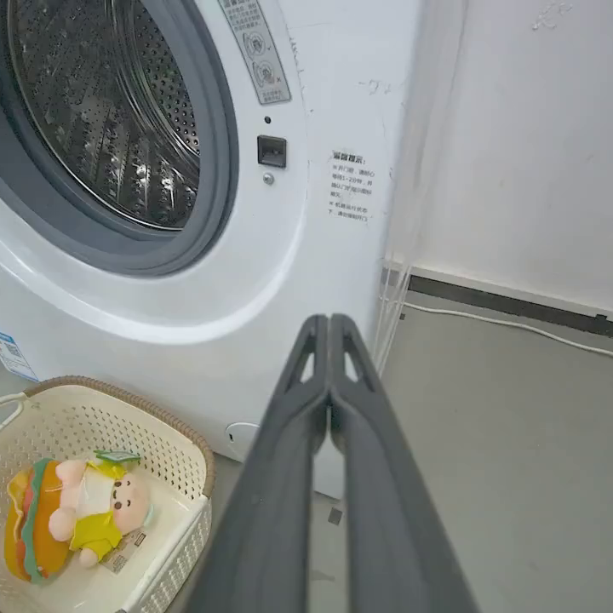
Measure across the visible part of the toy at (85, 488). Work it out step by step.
Real size ~ 11.9 cm
Edges: (64, 461), (123, 534)
Size in the image = sqrt((123 - 64)**2 + (534 - 461)**2) = 94 px
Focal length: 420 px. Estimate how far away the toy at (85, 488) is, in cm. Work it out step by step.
Depth = focal length * real size / size in the image = 420 * 11.9 / 94 = 53.2 cm
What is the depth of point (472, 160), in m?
0.757
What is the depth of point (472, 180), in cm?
77.8
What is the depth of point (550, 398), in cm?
74.5
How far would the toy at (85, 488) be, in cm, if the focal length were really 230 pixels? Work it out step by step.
Depth = focal length * real size / size in the image = 230 * 11.9 / 94 = 29.1 cm
